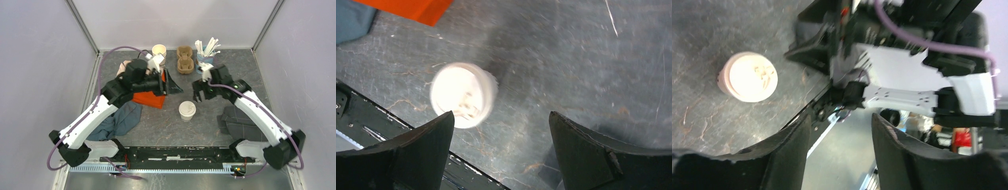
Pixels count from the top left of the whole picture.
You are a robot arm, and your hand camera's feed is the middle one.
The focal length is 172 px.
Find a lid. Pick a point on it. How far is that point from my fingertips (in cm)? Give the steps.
Where the fingertips would meet: pixel (501, 114), depth ≈ 15.0 cm
Lid: pixel (462, 94), depth ≈ 22.6 cm
Forward = object depth - fingertip depth = 22.6 - 15.0 = 7.6 cm
Right of the fingertips ≈ -5.1 cm
Down from the fingertips ≈ -1.8 cm
Total distance = √(forward² + right² + down²) = √(7.6² + (-5.1)² + (-1.8)²) = 9.3 cm
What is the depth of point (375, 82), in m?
0.387
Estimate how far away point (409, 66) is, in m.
0.365
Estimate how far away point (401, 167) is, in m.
0.071
